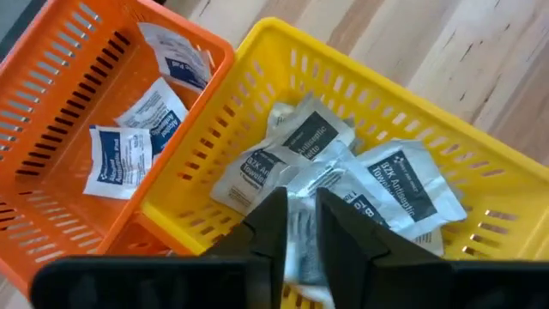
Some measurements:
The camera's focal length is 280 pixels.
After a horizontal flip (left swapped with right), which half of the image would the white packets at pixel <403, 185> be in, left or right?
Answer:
left
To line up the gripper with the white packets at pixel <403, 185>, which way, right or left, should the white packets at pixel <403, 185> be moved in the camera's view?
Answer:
left
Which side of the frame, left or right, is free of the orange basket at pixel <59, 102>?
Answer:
right
